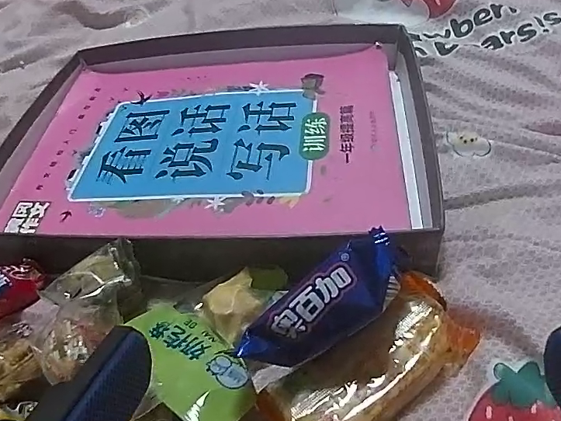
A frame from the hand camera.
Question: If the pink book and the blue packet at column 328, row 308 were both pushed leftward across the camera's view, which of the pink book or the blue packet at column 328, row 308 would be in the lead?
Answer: The pink book

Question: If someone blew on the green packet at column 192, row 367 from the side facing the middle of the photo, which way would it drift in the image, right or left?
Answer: Left

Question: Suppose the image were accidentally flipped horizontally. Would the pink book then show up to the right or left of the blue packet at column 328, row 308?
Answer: Right

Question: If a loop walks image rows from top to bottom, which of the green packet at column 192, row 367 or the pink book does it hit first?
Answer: The pink book

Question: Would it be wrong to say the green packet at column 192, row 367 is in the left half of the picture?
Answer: No

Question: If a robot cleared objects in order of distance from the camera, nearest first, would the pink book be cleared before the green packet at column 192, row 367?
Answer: No

